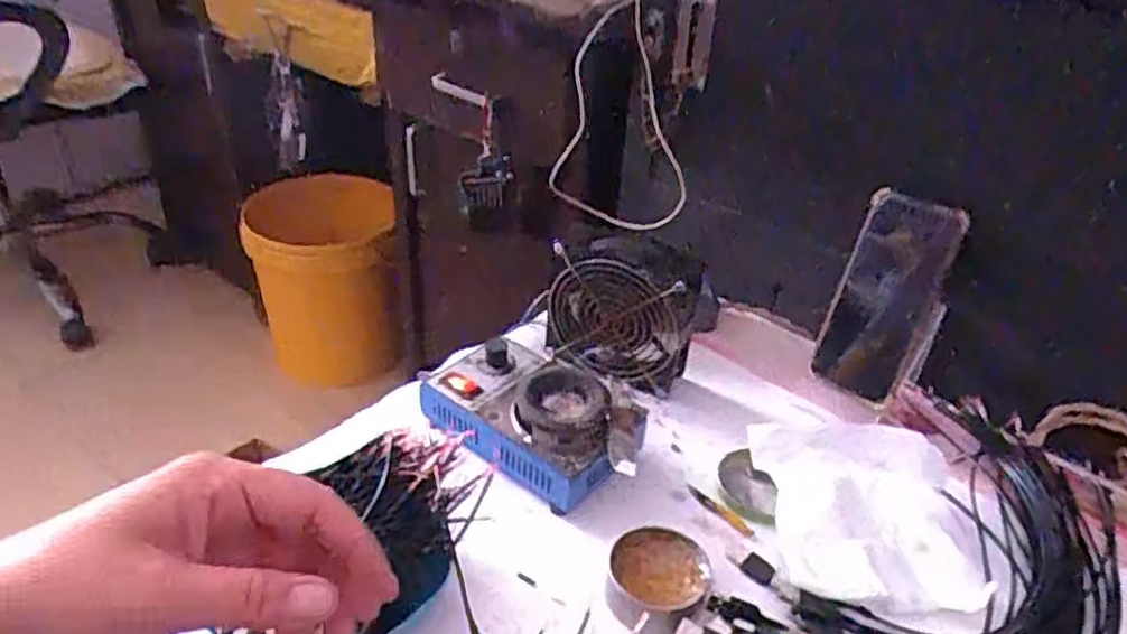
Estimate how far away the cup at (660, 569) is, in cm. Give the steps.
Endpoints: (609, 569), (709, 569)
Real span ≈ 6.4 cm
Apparent span = 709 − 609 = 100 px
Focal length ≈ 810 px
Distance = focal length × real span / apparent span = 810 × 6.4 / 100 = 51.8 cm
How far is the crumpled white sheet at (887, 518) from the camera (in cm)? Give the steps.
Endpoints: (749, 426), (985, 606)
Real span ≈ 20.8 cm
Apparent span = √((985 − 749)² + (606 − 426)²) = 297 px
Distance = focal length × real span / apparent span = 810 × 20.8 / 297 = 56.7 cm
